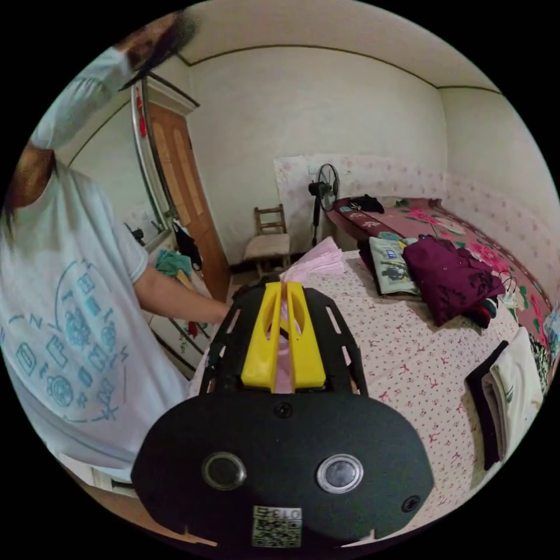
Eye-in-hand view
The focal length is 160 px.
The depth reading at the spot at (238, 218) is 6.2 feet.
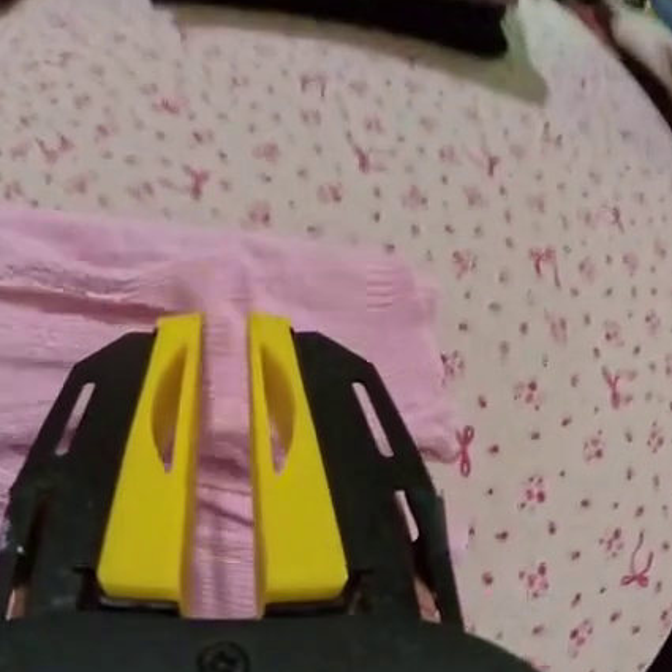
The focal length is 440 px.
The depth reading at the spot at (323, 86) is 1.2 feet.
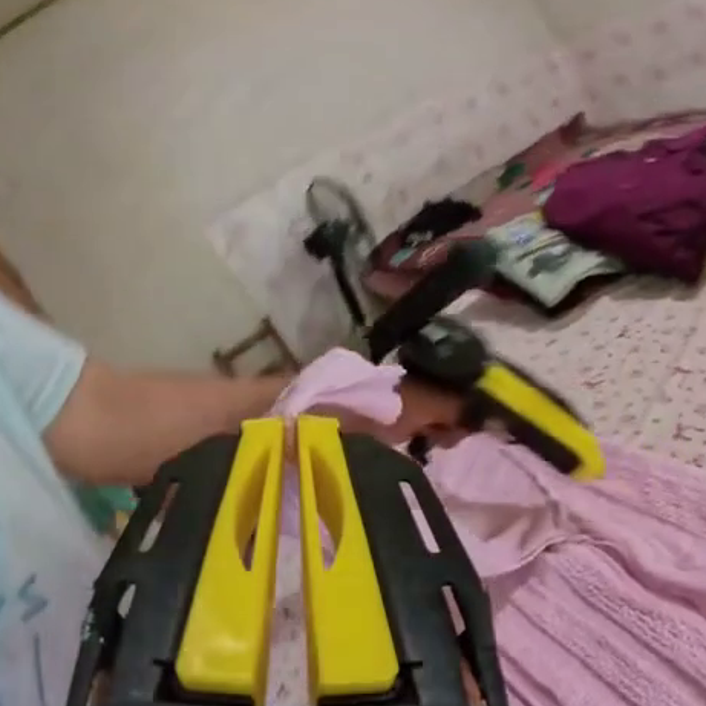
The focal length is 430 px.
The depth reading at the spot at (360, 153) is 7.4 feet.
